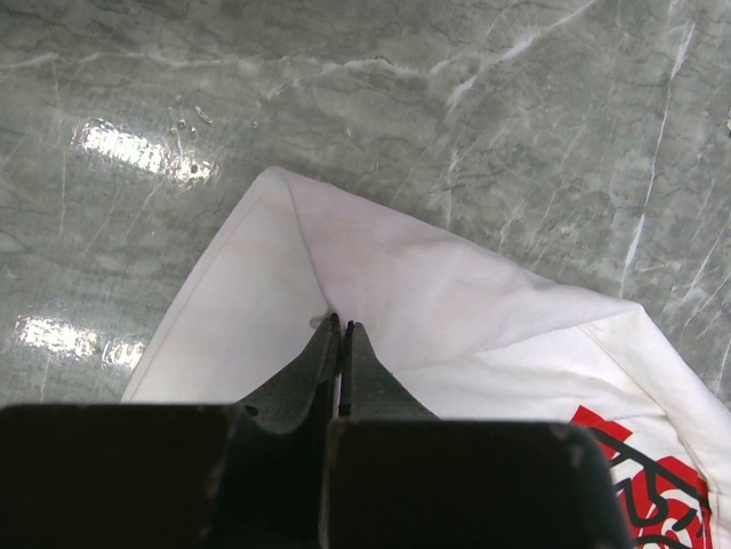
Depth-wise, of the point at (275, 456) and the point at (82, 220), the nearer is the point at (275, 456).
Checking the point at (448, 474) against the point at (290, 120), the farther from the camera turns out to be the point at (290, 120).
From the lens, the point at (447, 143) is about 22.2 cm away.
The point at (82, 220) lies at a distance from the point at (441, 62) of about 17.5 cm.
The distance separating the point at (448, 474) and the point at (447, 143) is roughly 21.0 cm.
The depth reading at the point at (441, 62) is 21.4 cm.
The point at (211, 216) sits 19.6 cm from the camera.
